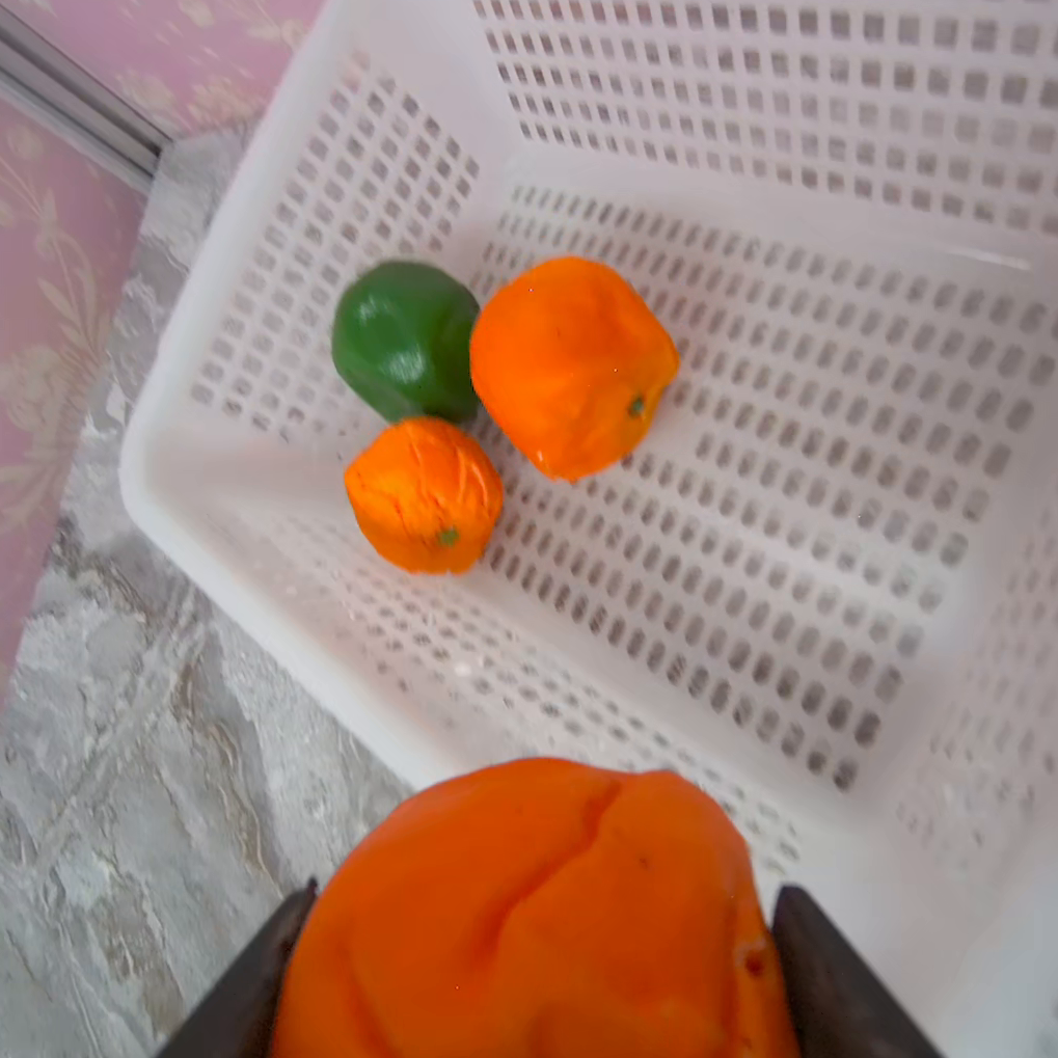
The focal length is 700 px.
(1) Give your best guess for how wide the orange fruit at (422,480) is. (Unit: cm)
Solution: 6.3 centimeters
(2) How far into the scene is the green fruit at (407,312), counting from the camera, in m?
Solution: 0.291 meters
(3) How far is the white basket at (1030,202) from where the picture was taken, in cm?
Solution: 22.8 centimeters
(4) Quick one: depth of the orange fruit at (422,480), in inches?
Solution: 11.1 inches
